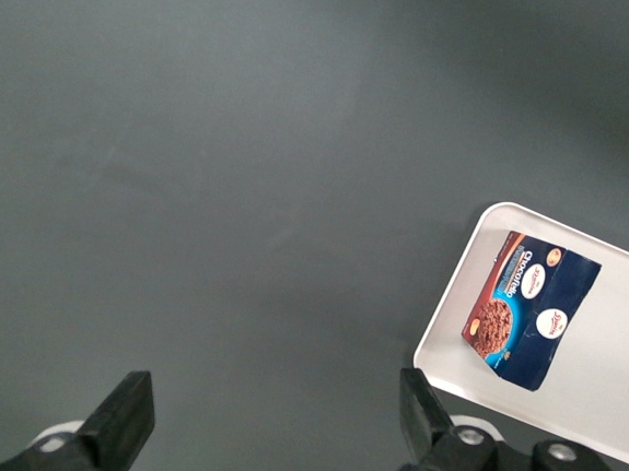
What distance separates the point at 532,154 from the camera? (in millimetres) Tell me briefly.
Maybe 534 mm.
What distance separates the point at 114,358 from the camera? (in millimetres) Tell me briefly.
Maybe 574 mm.
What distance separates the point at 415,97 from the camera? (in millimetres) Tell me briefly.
Maybe 523 mm.
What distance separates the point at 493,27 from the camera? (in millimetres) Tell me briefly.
Maybe 511 mm.
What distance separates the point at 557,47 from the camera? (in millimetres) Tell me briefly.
Maybe 515 mm.
